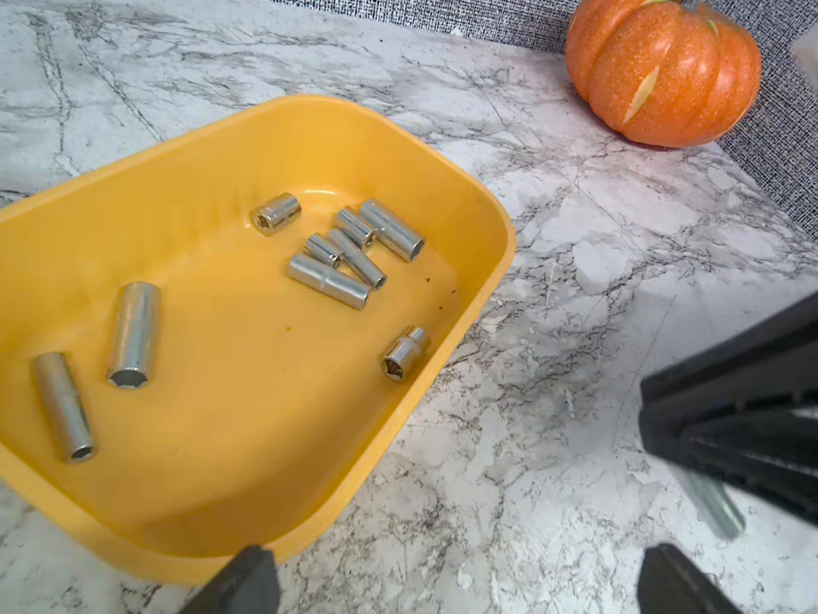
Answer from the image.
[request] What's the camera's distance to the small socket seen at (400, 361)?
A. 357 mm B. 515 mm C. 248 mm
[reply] C. 248 mm
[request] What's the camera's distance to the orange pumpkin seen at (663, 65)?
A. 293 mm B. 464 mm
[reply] B. 464 mm
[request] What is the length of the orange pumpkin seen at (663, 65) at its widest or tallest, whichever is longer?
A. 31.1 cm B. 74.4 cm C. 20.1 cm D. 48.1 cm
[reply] C. 20.1 cm
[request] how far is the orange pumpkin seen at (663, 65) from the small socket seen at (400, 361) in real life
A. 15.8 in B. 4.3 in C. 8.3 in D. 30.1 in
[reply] A. 15.8 in
